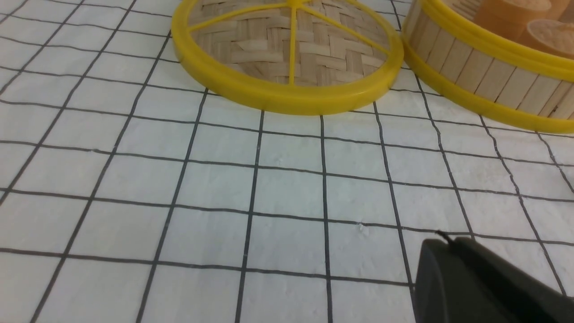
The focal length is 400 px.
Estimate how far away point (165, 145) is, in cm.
28.4
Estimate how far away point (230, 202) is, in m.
0.256
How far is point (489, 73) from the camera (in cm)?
34.0
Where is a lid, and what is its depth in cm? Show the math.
Location: (287, 49)
Edge pixels: (177, 57), (402, 57)
Apparent size = 402 - 177 = 225 px
True size ≈ 20.5 cm
Depth = focal length · true size / apparent size = 400 · 20.5 / 225 = 36.4 cm
